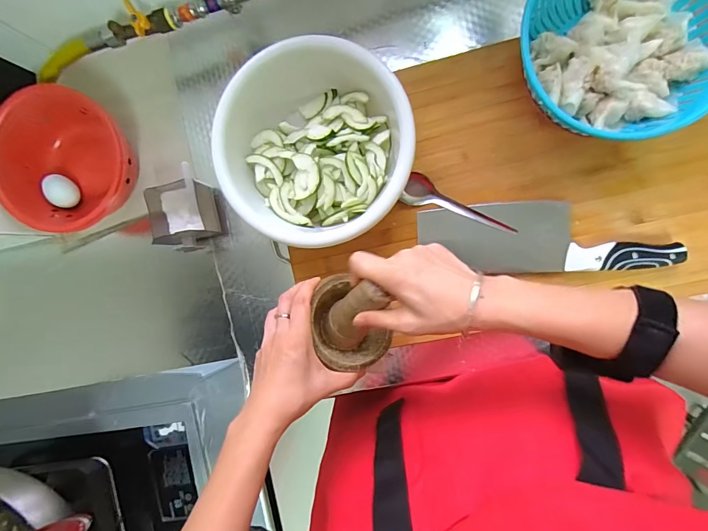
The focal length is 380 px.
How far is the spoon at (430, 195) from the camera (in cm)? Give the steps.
Edges: (406, 184), (517, 232)
Actual span across the view ≈ 15.2 cm
Span in the image = sqrt((517 - 406)^2 + (232 - 184)^2) = 121 px
Distance = focal length * actual span / span in the image = 380 * 15.2 / 121 = 47.7 cm
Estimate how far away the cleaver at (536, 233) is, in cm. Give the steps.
Edges: (454, 254), (685, 246)
Actual span across the view ≈ 28.6 cm
Span in the image = sqrt((685 - 454)^2 + (254 - 246)^2) = 231 px
Distance = focal length * actual span / span in the image = 380 * 28.6 / 231 = 47.0 cm
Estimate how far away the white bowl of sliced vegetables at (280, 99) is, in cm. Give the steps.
Edges: (312, 35), (312, 248)
Actual span across the view ≈ 26.9 cm
Span in the image = 248 - 35 = 213 px
Distance = focal length * actual span / span in the image = 380 * 26.9 / 213 = 48.0 cm
